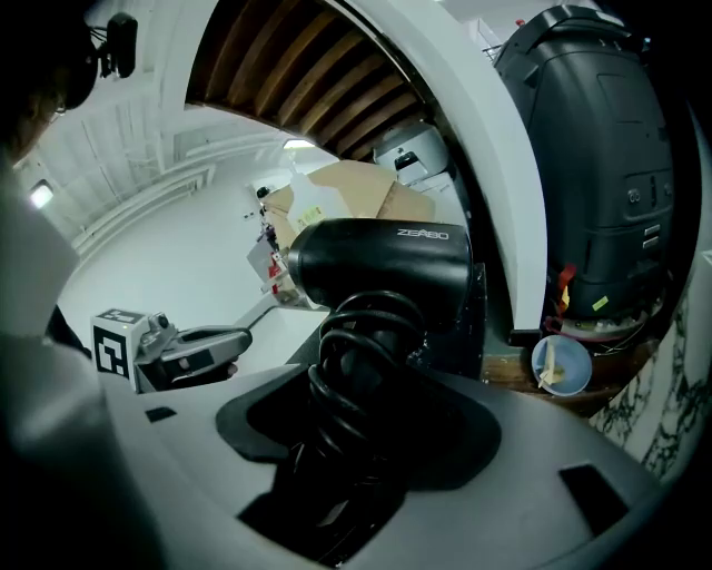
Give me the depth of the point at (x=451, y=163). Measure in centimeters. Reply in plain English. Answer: The camera is separated from the point at (x=451, y=163) by 92.6 cm.
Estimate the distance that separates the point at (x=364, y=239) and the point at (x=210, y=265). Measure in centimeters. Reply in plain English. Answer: From the point at (x=364, y=239) to the point at (x=210, y=265) it is 279.4 cm.
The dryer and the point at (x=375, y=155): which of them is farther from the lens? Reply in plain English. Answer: Of the dryer and the point at (x=375, y=155), the one with the larger depth is the point at (x=375, y=155).
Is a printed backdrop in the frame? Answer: no
